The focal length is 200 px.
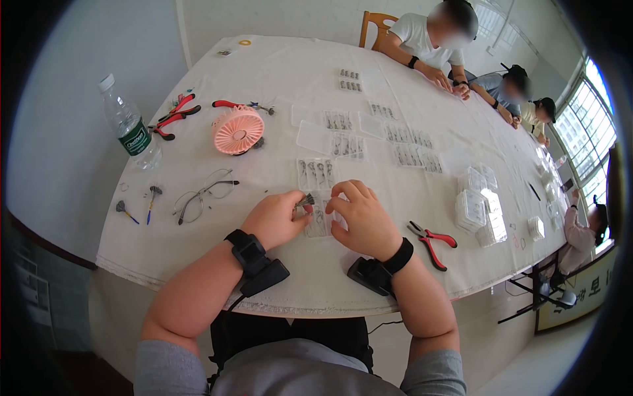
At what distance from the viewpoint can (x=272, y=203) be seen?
263 mm

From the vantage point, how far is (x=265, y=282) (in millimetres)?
248

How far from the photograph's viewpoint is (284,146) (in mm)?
387

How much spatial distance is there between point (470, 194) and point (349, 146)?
0.298 metres

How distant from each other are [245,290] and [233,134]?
232 millimetres

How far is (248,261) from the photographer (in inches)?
9.04

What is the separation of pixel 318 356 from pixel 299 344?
55 millimetres

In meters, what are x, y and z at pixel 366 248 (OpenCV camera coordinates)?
(0.068, 0.072, 0.254)

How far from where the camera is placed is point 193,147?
0.359 m

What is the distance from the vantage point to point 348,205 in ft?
0.889

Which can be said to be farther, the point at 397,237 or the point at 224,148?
the point at 224,148

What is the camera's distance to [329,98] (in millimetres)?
484

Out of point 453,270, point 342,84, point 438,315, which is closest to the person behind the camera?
point 438,315

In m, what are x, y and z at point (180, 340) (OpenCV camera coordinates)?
(-0.185, 0.203, 0.175)

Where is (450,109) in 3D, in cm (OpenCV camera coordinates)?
(51.7, -31.9, 59.4)

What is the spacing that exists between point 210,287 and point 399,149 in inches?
17.68

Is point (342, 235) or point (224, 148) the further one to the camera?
point (224, 148)

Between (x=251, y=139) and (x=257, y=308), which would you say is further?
(x=251, y=139)

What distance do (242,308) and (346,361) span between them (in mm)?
299

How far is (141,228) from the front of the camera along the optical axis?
0.264m

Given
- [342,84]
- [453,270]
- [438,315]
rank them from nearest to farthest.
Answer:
[438,315], [453,270], [342,84]

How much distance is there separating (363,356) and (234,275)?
41.1 cm

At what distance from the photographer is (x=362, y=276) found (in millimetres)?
262
